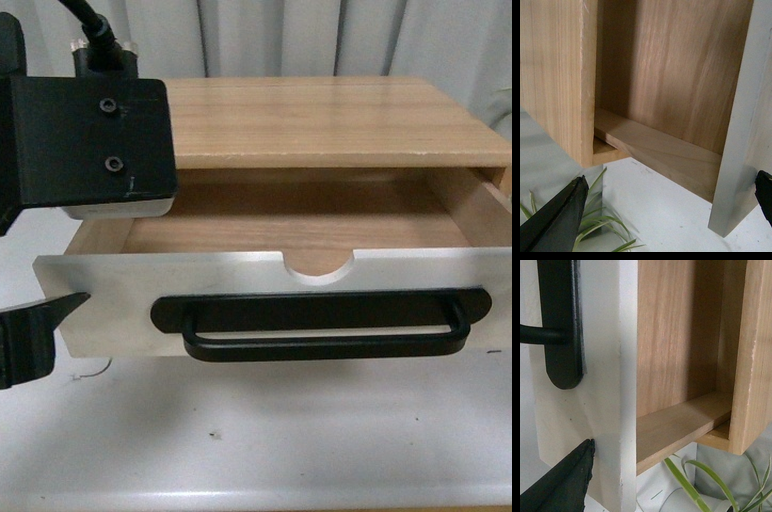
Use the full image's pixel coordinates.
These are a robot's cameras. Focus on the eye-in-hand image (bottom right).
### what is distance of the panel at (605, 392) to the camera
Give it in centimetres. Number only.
9.2

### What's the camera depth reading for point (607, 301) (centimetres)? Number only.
8.4

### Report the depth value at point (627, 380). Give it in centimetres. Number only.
8.9

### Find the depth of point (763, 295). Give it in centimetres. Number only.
15.5

